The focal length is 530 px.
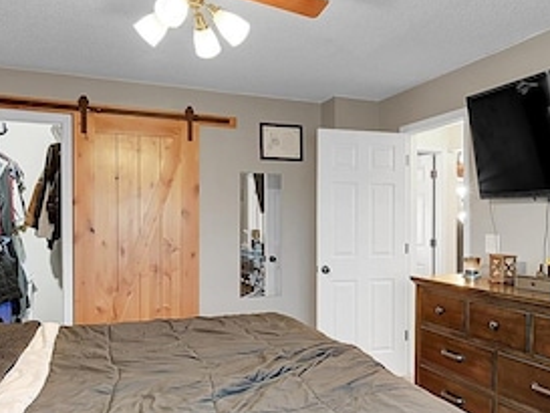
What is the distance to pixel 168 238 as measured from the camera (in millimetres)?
4549

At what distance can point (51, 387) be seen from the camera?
1.71 m

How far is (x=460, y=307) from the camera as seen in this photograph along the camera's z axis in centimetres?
296

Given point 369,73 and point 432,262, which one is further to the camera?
point 432,262

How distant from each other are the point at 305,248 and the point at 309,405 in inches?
135

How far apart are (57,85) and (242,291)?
7.05 ft

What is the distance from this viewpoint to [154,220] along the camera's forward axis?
4525mm

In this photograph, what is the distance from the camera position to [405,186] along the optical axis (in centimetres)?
456

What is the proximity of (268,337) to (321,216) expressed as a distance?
212 centimetres

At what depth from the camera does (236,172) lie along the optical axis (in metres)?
4.74

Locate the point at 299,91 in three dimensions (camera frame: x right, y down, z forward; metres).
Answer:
(0.25, -0.98, 4.68)

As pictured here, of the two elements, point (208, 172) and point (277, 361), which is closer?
point (277, 361)

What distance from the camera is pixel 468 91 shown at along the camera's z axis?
3.72 metres

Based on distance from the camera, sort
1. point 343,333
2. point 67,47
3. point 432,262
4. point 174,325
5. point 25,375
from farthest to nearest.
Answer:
point 432,262
point 343,333
point 67,47
point 174,325
point 25,375

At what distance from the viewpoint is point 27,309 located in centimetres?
553

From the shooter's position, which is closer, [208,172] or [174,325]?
[174,325]

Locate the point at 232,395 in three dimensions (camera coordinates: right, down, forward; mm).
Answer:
(-115, 571, 1611)

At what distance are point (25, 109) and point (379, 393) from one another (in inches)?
144

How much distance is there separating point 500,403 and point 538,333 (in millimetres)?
476

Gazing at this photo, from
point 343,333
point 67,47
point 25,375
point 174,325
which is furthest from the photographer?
point 343,333

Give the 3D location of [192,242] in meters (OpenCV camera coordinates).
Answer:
(-0.65, 0.31, 4.59)

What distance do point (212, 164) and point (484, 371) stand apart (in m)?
2.83

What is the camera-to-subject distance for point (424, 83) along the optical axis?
4.29 metres
